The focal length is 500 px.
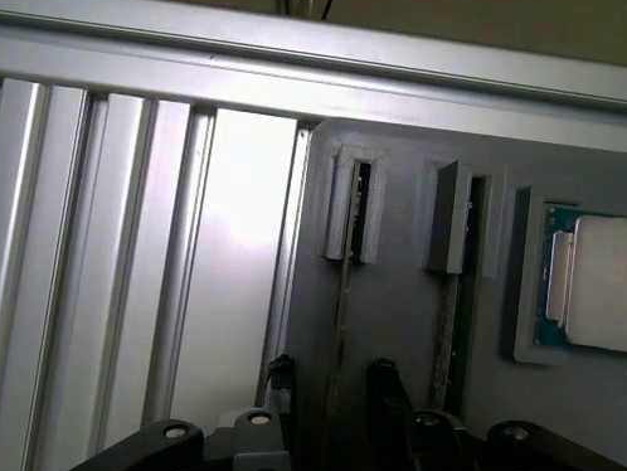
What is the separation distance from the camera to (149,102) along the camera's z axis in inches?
7.03

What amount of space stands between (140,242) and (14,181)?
51 millimetres

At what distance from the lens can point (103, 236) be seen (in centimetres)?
17.5

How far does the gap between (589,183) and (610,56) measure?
111.9 cm

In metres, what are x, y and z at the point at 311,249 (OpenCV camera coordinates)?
(-0.001, 0.005, 0.173)

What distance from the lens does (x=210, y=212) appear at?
0.583ft

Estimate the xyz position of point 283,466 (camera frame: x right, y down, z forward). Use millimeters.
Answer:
(-5, 41, 87)

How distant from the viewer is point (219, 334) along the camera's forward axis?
176mm

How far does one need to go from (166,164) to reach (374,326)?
94 mm

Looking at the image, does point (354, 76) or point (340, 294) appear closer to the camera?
point (340, 294)

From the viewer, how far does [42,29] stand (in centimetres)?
17.9

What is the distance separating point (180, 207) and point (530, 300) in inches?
4.87

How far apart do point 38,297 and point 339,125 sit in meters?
0.125

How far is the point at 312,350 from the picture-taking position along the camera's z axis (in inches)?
6.70

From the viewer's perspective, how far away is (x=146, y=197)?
0.177 m

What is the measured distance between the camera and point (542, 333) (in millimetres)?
163

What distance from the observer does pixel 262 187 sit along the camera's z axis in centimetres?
17.9

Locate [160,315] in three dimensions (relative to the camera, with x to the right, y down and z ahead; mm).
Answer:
(-55, 29, 177)

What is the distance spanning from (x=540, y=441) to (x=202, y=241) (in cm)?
12.2
